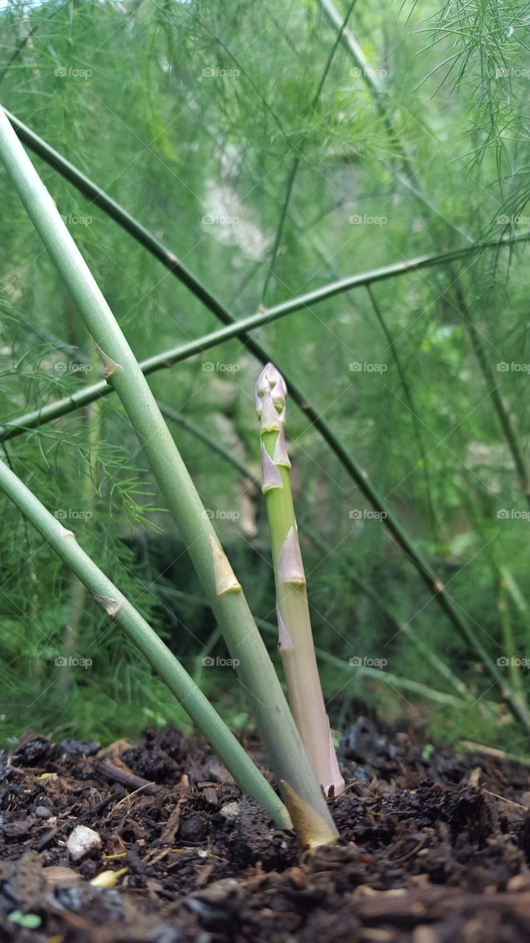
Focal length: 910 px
The estimated length of the asparagus spear at (293, 586) is 16.5 cm.
The scene depth at the asparagus spear at (293, 586) is 34.8 cm.
